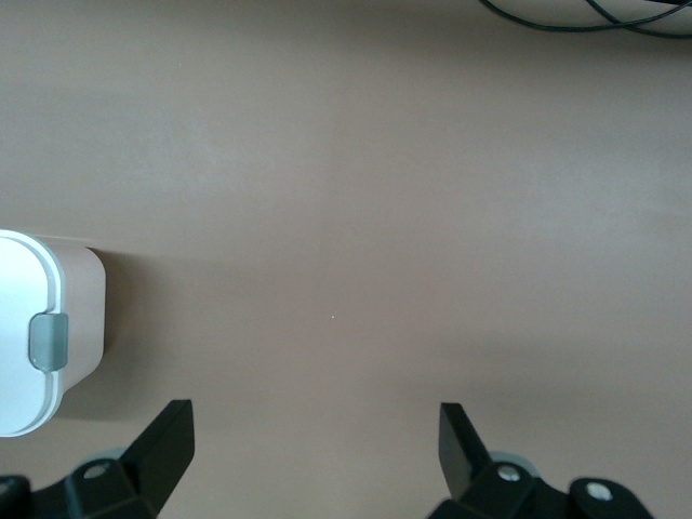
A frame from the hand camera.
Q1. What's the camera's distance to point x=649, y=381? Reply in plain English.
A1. The distance from the camera to point x=649, y=381 is 62.5 cm.

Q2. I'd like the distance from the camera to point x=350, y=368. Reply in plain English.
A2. The range from the camera to point x=350, y=368 is 62.1 cm.

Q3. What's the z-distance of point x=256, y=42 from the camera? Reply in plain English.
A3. Judging by eye, point x=256, y=42 is 58.6 cm from the camera.

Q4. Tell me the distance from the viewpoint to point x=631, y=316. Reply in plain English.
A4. The distance from the camera to point x=631, y=316 comes out to 61.8 cm.

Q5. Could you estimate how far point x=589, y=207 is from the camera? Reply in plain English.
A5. The estimated depth of point x=589, y=207 from the camera is 60.6 cm.

